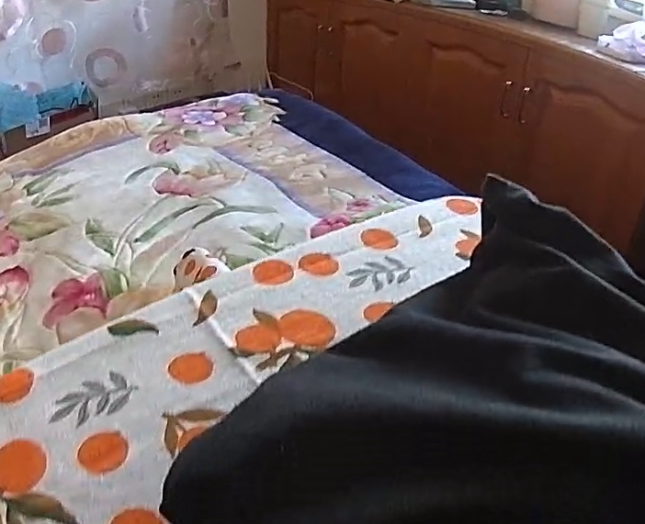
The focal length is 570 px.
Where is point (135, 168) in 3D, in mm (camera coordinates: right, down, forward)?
(-353, -191, 1034)

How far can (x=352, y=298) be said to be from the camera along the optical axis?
273 mm

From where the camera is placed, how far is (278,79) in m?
2.168

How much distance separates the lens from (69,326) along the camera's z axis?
0.642m

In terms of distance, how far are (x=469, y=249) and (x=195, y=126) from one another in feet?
3.389

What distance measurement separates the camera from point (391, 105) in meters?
1.751

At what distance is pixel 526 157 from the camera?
1417mm

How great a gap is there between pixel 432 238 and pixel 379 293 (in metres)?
0.065

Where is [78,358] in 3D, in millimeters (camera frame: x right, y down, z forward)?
(-109, 38, 234)

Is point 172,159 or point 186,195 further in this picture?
point 172,159

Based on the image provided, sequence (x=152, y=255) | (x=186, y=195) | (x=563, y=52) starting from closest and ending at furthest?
(x=152, y=255)
(x=186, y=195)
(x=563, y=52)

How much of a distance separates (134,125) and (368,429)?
1.234 m

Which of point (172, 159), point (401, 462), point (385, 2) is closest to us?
point (401, 462)

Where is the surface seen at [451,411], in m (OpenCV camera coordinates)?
(0.036, 0.041, 0.149)

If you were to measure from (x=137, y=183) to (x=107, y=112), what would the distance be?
1.064 m

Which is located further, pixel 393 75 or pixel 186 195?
pixel 393 75

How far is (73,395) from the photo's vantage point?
21.6cm

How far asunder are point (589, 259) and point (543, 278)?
3.3cm

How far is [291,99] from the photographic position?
1.422m

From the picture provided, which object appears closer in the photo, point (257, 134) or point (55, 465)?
point (55, 465)

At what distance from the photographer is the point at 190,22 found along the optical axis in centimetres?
189.7

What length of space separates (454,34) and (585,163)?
0.522 metres

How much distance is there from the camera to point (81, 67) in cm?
174.9
